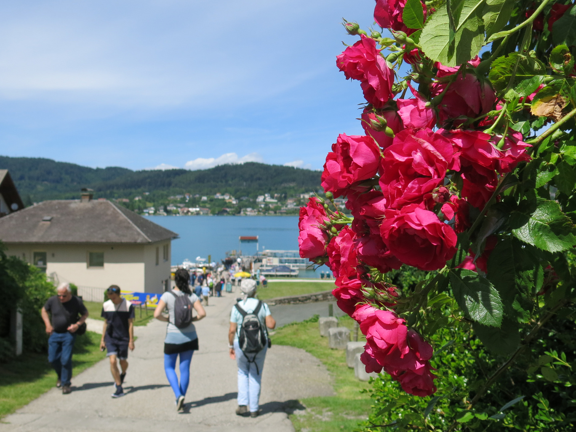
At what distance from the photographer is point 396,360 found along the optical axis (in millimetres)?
987

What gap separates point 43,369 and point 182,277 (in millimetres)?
4632

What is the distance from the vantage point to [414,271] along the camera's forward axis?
7.80m

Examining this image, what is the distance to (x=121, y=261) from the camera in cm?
2997

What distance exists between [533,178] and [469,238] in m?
0.20

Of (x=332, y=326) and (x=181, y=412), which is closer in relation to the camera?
(x=181, y=412)

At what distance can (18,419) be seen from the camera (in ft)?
21.7

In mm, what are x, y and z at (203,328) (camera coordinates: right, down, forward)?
(-2977, 3959, 16637)

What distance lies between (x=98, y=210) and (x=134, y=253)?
4.90m

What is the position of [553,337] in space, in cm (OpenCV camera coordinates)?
(172, 79, 303)

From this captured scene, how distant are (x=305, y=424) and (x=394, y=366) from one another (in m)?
5.80

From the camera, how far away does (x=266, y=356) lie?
1085 centimetres

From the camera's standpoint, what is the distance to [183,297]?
7054mm

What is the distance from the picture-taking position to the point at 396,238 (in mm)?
748

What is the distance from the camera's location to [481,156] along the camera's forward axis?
2.67ft

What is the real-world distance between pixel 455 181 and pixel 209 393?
778cm

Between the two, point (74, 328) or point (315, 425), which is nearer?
point (315, 425)

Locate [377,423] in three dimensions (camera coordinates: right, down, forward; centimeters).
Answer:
(55, 127, 288)

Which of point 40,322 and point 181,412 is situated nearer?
point 181,412

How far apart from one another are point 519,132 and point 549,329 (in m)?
2.48

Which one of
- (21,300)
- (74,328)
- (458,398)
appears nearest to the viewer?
(458,398)

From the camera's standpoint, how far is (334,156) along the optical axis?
99cm

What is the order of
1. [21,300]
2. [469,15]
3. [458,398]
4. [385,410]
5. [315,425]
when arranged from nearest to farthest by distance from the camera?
[469,15]
[385,410]
[458,398]
[315,425]
[21,300]
